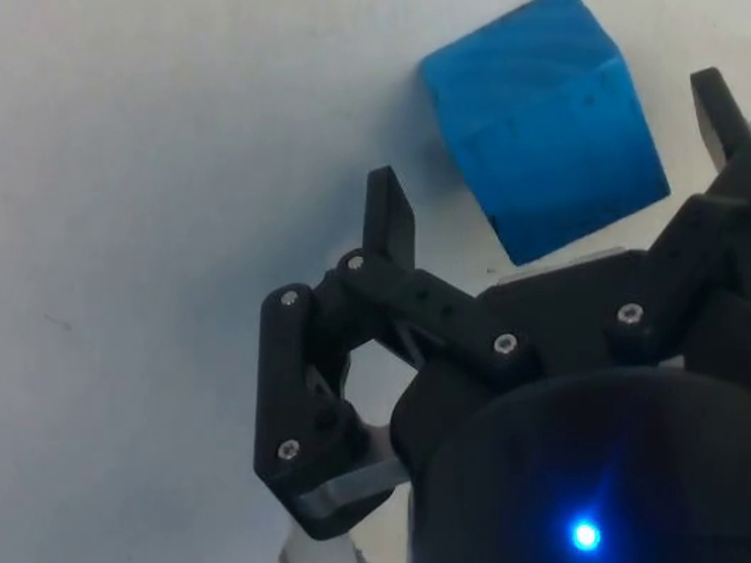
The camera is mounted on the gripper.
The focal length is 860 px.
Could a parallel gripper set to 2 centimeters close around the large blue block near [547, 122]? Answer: Nope
